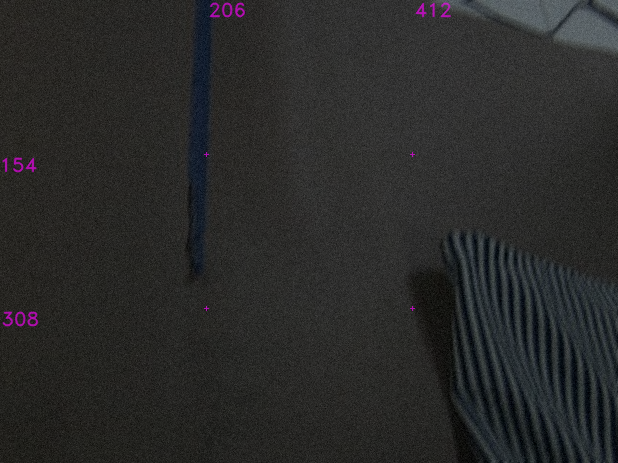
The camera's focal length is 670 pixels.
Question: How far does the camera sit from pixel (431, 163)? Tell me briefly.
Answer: The range from the camera to pixel (431, 163) is 413 mm.

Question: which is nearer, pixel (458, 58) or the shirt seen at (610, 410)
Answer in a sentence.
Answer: The nearer to the camera, of pixel (458, 58) and the shirt seen at (610, 410), is the shirt seen at (610, 410).

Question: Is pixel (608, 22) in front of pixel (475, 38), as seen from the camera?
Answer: no

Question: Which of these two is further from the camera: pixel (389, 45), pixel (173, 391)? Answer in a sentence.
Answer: Of the two, pixel (389, 45) and pixel (173, 391), the farther is pixel (389, 45).

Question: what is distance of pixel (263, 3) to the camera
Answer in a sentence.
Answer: In this image, the depth of pixel (263, 3) is roughly 428 mm.

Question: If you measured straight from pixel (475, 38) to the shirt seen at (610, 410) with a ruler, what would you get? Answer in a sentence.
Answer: A straight line from pixel (475, 38) to the shirt seen at (610, 410) would be 276 mm long.

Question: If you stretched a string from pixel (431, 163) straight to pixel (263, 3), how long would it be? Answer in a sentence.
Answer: A straight line from pixel (431, 163) to pixel (263, 3) would be 146 mm long.

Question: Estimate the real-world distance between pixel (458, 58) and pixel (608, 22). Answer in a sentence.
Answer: In the real scene, pixel (458, 58) and pixel (608, 22) are separated by 429 mm, point to point.

